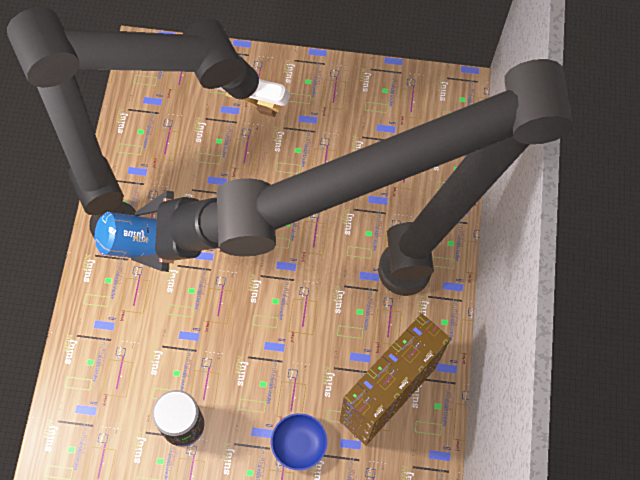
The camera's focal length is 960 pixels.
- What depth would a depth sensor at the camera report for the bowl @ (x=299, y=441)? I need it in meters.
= 1.64
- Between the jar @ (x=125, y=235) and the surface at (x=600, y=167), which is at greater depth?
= surface at (x=600, y=167)
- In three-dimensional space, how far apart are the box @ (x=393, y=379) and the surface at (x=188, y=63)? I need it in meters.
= 0.56
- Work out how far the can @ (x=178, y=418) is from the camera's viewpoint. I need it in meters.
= 1.54
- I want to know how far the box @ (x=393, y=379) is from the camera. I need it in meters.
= 1.48
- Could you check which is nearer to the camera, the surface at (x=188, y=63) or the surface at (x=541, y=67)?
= surface at (x=541, y=67)
